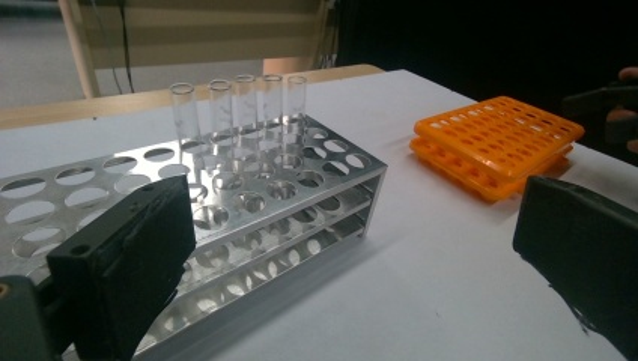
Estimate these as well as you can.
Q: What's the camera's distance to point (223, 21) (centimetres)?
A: About 158.6 cm.
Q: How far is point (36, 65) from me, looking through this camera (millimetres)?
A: Roughly 2133 mm from the viewpoint.
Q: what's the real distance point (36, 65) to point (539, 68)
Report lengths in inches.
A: Around 110.7 in, point to point.
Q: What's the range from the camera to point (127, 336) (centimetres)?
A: Roughly 6.2 cm.
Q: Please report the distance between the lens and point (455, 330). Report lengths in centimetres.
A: I'd estimate 22.4 cm.
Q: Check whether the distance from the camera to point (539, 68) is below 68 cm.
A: No
